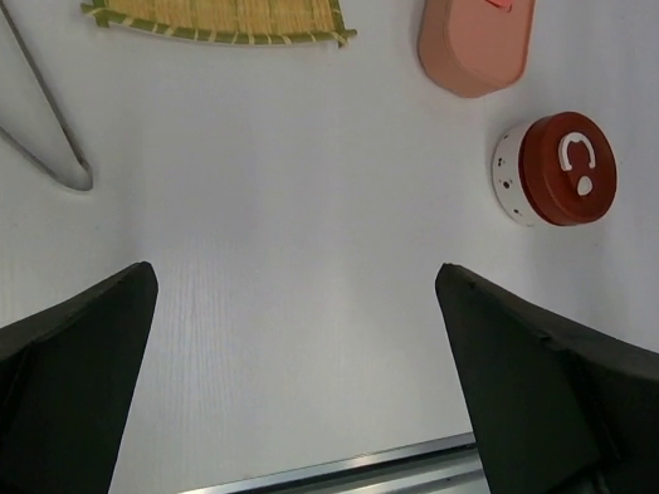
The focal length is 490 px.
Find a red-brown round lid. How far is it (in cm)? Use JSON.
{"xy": [569, 170], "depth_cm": 47.7}
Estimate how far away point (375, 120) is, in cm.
46.3
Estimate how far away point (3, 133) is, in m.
0.329
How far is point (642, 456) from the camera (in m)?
0.063
